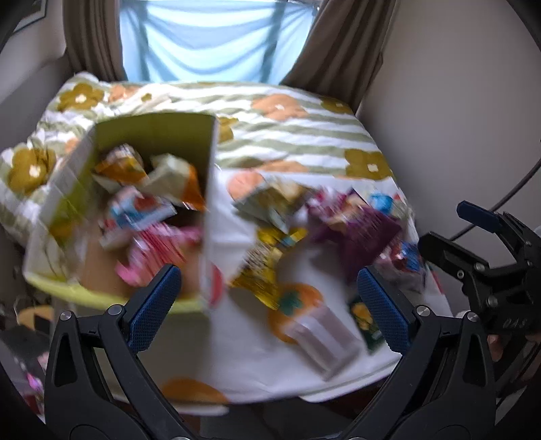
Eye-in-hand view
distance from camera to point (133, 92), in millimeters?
roughly 903 mm
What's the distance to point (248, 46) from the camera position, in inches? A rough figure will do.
roughly 42 in
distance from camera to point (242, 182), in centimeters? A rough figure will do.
roughly 42 cm
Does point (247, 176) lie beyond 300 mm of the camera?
yes
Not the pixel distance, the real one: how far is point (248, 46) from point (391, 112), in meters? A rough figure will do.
roughly 1.00 m
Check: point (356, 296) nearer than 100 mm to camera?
no
